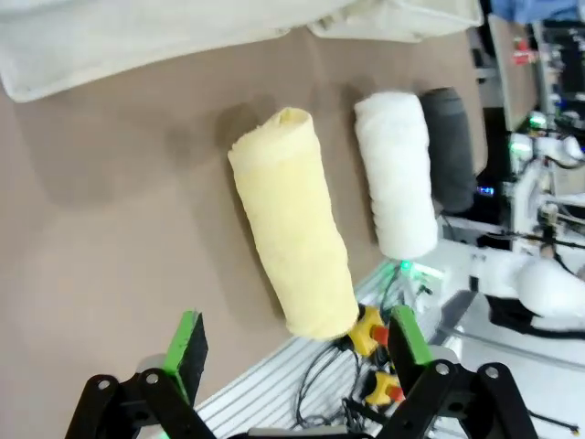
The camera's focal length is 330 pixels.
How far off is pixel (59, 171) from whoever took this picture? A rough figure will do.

About 20 centimetres.

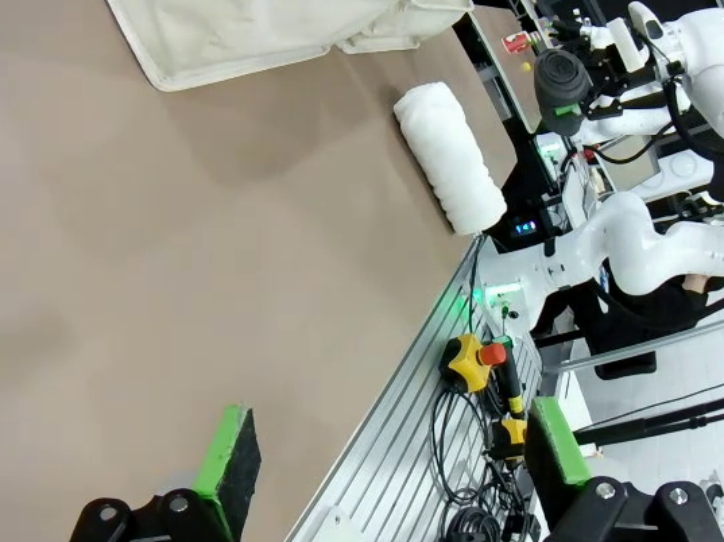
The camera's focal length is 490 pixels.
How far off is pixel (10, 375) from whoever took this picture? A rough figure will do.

About 21 centimetres.

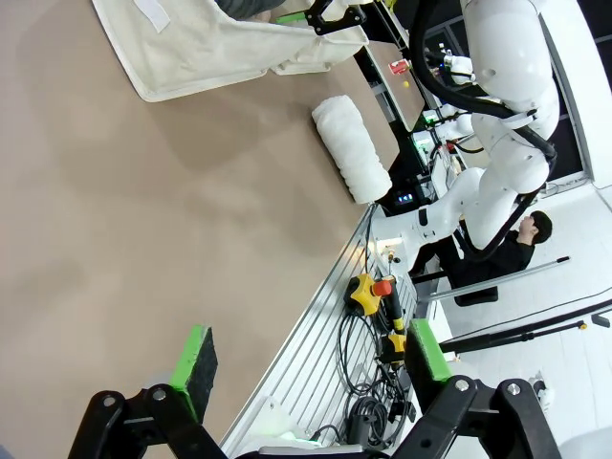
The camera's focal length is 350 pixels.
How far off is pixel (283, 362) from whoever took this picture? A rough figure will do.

About 60 centimetres.

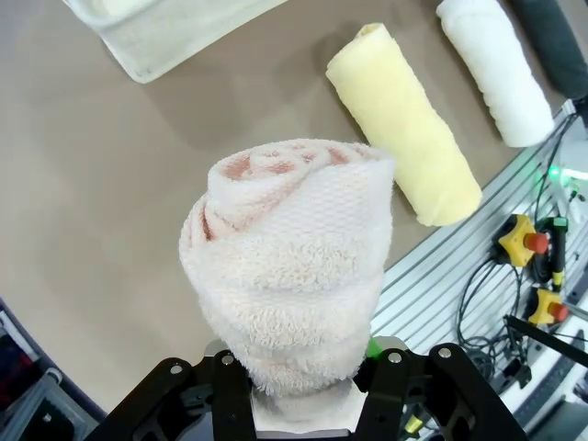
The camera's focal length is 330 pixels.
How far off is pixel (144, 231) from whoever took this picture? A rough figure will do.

About 32 centimetres.

